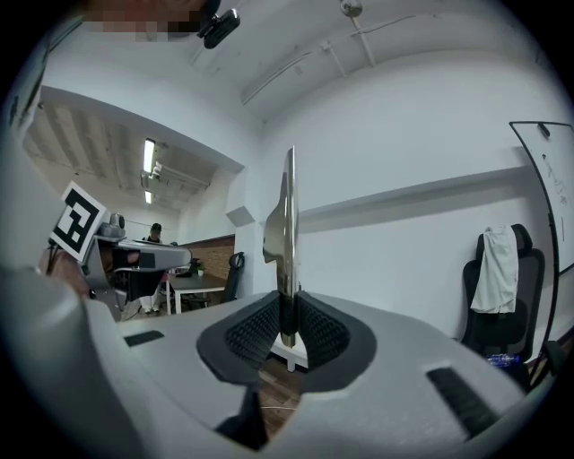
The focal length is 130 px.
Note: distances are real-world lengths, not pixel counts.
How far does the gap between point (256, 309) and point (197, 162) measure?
369.4 cm

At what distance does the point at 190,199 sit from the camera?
13.870 ft

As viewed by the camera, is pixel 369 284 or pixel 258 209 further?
pixel 258 209

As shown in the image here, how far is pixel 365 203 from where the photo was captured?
861 millimetres

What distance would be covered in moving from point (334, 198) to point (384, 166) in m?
0.391

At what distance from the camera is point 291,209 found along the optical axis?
0.112 metres

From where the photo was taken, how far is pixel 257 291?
120.5 cm

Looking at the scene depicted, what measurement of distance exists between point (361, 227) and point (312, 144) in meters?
0.838

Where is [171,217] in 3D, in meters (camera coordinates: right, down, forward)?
(-4.856, -0.413, 4.650)

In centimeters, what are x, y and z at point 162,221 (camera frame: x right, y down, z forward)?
(-507.5, -21.8, 434.9)

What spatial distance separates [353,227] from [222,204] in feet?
6.723

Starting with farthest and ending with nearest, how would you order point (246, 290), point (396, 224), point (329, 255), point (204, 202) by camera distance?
1. point (204, 202)
2. point (246, 290)
3. point (329, 255)
4. point (396, 224)

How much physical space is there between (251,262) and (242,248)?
0.734 ft

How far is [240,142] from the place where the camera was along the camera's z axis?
142.1cm

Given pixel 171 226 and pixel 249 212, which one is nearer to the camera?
pixel 249 212

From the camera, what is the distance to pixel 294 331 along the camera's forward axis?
9.7cm

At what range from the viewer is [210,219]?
242.8 cm

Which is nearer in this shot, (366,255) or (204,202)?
(366,255)

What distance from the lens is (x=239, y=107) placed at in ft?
4.691

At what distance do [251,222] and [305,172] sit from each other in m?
0.734

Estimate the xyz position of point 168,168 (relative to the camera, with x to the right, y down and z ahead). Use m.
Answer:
(-2.871, -1.425, 2.469)

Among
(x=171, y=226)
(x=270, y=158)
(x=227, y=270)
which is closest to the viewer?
(x=270, y=158)

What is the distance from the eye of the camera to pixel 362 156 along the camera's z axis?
802mm
